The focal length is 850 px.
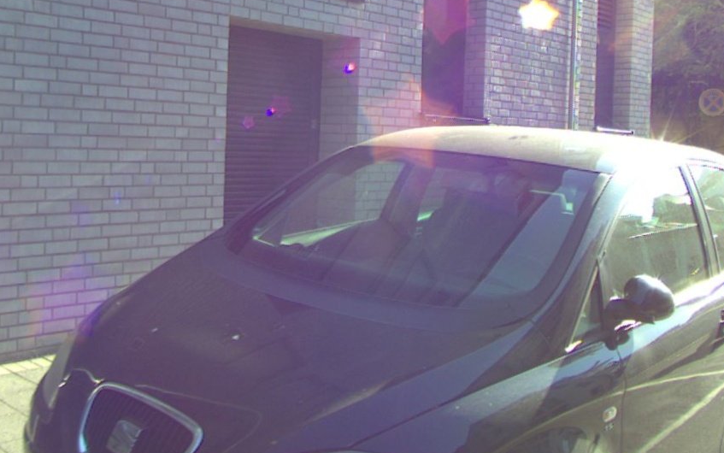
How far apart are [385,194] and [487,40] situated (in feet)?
19.9

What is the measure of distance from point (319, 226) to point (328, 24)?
4.06m

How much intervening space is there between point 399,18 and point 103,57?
10.9 ft

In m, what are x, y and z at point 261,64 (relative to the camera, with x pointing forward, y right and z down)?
(7.14, -0.84, -1.32)

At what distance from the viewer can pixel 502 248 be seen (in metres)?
4.18

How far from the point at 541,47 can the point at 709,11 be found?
1264 cm

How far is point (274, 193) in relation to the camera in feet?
11.8

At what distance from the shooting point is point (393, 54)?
7.80m

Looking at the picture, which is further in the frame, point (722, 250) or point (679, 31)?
point (679, 31)

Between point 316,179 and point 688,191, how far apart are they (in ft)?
4.87

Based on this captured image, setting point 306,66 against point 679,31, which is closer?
point 306,66

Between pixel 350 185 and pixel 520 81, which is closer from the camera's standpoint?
pixel 350 185

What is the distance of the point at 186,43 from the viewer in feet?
19.1

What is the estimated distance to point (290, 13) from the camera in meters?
6.60

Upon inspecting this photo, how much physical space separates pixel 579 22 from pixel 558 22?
428mm

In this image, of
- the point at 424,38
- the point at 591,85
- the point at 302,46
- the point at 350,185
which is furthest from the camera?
the point at 591,85

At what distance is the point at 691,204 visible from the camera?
384cm

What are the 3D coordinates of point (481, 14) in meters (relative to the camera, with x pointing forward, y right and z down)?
(9.11, 1.20, -2.12)

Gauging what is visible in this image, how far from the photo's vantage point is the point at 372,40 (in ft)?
24.6

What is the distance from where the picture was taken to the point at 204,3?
591 centimetres

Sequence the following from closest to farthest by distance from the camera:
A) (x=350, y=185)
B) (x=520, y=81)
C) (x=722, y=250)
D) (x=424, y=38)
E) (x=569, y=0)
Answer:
(x=350, y=185), (x=722, y=250), (x=424, y=38), (x=520, y=81), (x=569, y=0)

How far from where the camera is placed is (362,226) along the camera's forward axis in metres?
3.40

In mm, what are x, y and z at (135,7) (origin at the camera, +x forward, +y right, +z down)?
(5413, -1490, -1404)
